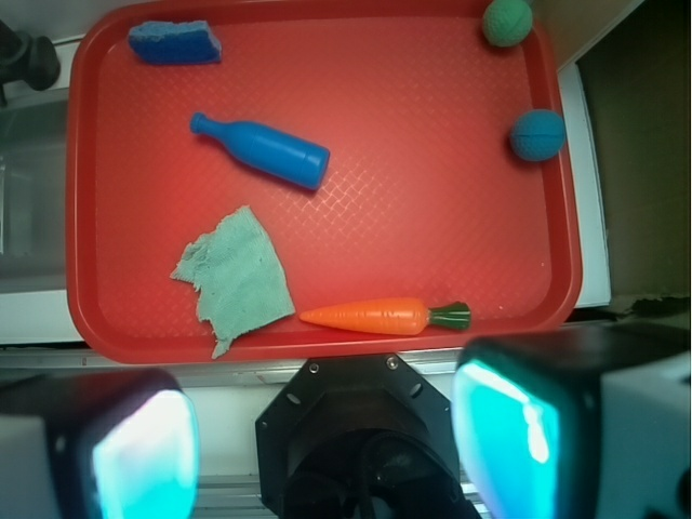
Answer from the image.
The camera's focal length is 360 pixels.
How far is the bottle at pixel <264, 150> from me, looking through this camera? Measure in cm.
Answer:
27.7 cm.
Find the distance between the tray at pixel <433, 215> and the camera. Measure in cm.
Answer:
29.8 cm.
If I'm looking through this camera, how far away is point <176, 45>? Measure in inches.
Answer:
11.2 in.
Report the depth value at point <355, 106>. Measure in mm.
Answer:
304 mm.
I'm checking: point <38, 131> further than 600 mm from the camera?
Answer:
No.
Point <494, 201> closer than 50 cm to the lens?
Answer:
Yes.
